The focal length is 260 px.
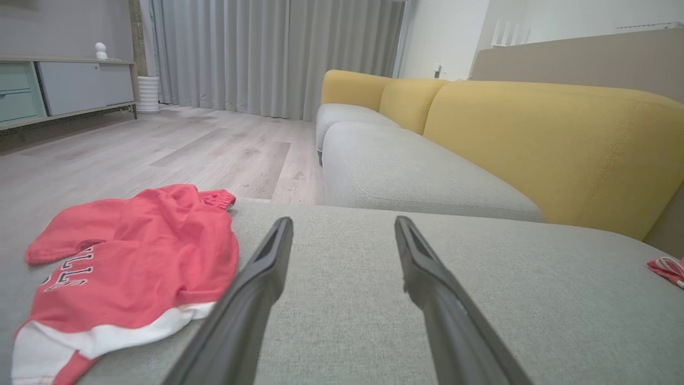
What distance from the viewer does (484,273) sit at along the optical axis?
0.311 m

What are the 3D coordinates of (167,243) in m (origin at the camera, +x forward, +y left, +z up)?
(0.255, 0.172, -0.039)

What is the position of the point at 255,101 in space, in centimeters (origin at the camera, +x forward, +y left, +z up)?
(341.1, 112.8, 135.5)

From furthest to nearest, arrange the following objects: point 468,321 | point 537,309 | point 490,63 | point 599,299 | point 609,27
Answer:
point 490,63, point 609,27, point 599,299, point 537,309, point 468,321

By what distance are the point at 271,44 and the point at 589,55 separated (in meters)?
3.183

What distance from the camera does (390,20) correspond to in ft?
10.535

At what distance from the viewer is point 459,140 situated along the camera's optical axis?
124.0cm

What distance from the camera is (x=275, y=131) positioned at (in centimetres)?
266.7

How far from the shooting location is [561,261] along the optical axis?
361 millimetres

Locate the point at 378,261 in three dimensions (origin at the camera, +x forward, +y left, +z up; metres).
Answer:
(0.310, -0.044, -0.068)

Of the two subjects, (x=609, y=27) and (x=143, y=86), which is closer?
(x=609, y=27)

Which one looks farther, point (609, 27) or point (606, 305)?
point (609, 27)

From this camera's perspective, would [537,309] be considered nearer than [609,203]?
Yes

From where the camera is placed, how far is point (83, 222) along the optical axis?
325 millimetres

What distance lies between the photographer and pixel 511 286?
0.295m

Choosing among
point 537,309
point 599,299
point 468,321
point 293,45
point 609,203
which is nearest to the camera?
point 468,321

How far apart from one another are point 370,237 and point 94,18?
3234mm

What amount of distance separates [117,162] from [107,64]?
44.45 inches

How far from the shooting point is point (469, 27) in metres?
1.769

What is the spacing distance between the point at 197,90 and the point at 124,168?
7.870 ft

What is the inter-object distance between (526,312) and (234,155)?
72.67 inches

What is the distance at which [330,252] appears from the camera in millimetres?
316

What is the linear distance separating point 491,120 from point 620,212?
1.773ft
